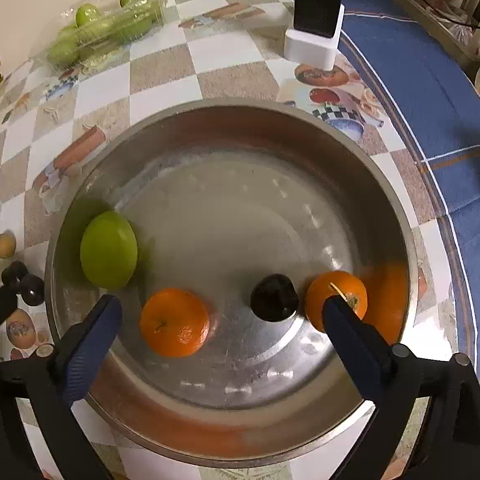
The real width of the dark cherry is roughly 2.7 cm.
Between the steel bowl and the white block, the one that lies farther from the camera is the white block.
The actual distance between the dark cherry at [273, 303] and the white block at [310, 48] is close to 21.1 cm.
Seen from the camera, the green mango lies at a depth of 14.4 cm.
